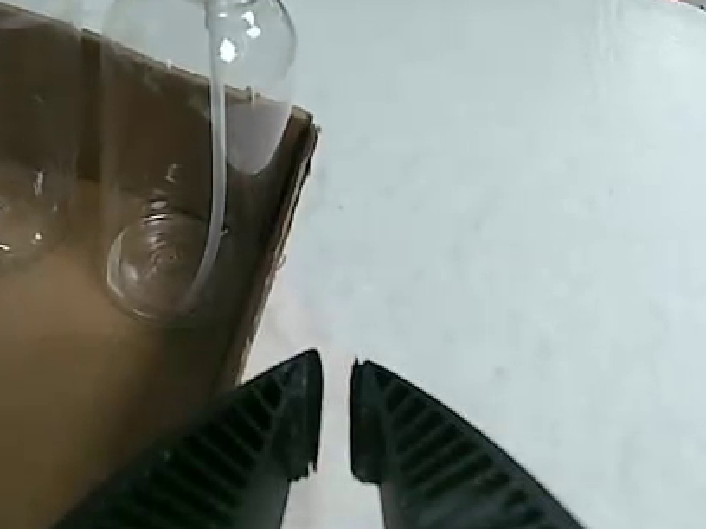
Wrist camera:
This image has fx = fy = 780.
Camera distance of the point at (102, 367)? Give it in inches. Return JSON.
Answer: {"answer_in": 8.1}
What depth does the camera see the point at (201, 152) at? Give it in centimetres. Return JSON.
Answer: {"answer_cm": 17.4}
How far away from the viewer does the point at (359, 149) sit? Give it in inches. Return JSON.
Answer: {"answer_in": 11.1}
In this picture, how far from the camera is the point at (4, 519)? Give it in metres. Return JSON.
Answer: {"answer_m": 0.178}
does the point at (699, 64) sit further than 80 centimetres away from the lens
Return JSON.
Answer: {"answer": false}
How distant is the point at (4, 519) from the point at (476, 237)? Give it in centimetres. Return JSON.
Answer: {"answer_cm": 16.8}
